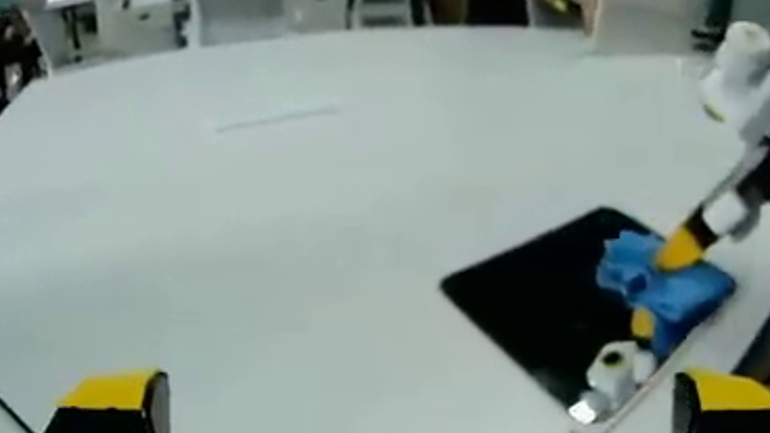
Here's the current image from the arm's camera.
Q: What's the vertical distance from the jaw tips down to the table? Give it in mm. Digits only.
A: 121
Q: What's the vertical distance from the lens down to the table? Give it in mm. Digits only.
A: 226
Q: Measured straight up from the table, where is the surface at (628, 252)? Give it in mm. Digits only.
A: 27
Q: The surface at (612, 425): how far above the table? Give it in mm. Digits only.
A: 0
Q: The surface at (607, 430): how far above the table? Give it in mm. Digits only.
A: 0
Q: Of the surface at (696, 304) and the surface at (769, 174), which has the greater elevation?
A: surface at (769, 174)
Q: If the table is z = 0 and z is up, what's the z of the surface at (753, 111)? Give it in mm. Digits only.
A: 168
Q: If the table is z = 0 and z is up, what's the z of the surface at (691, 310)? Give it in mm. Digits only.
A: 20
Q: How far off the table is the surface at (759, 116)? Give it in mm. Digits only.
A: 166
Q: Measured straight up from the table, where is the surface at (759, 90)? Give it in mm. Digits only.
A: 182
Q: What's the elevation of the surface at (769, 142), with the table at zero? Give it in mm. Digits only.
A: 150
